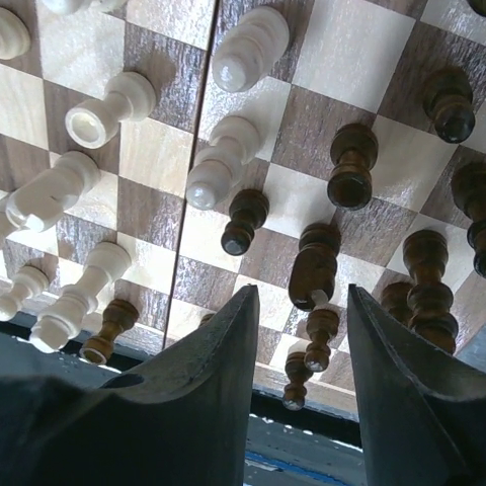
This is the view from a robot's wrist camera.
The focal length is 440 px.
* **the board at (368, 46) left-right offset:** right by 2.1cm
* **the board at (368, 46) distance along gripper axis:** 5.0cm
